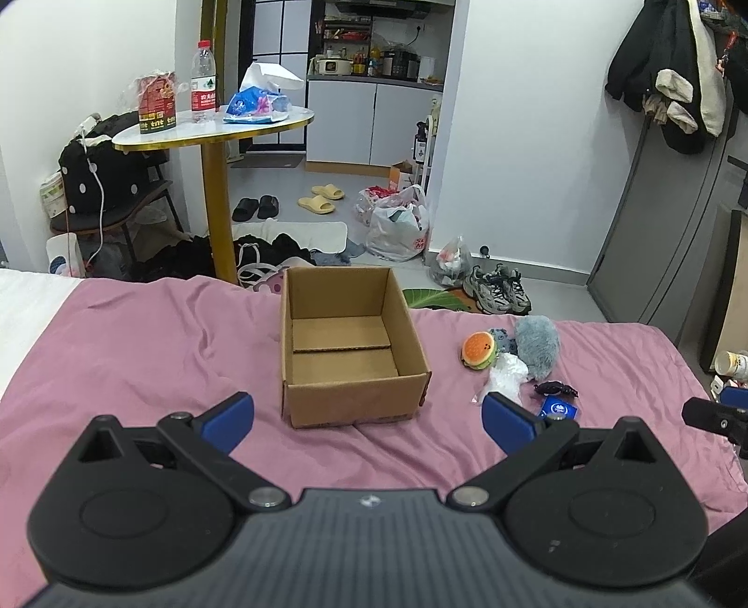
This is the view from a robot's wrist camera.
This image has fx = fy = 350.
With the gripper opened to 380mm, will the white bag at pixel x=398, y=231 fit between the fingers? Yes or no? yes
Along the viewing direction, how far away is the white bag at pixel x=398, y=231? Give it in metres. 1.457m
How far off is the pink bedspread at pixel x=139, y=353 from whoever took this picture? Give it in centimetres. 45.2cm
